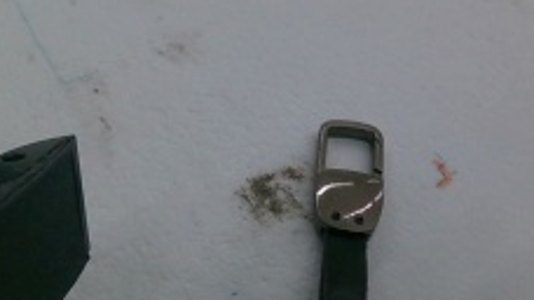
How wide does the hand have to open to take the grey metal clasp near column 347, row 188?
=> Around 2.0 centimeters.
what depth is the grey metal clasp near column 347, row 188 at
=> Around 15.2 centimeters.
